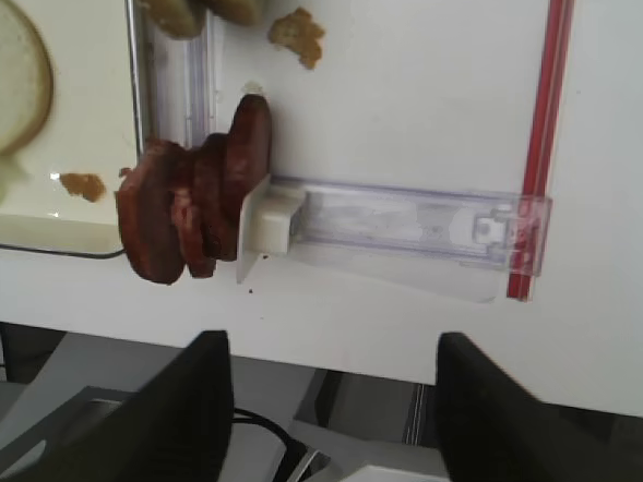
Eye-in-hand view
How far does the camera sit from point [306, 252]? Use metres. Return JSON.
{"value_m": 0.279}

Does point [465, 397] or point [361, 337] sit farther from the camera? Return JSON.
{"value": "point [361, 337]"}

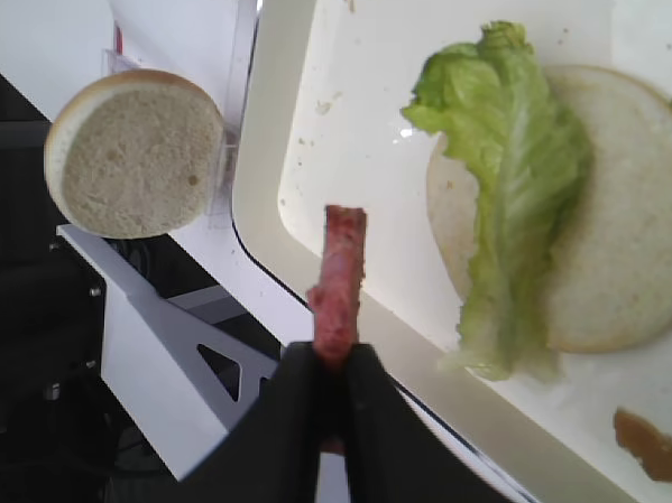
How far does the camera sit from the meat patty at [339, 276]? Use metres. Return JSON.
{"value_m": 0.118}

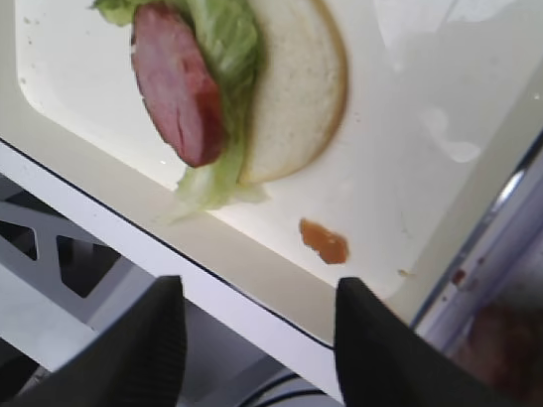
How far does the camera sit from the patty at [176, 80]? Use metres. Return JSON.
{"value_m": 0.161}

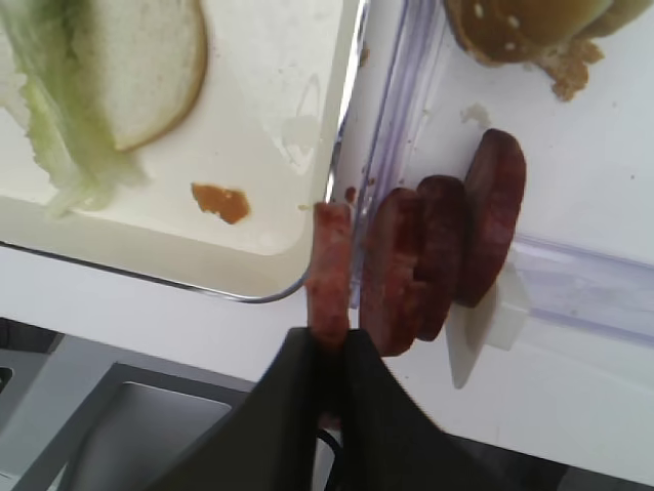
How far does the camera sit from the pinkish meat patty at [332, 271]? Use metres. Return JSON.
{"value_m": 0.116}

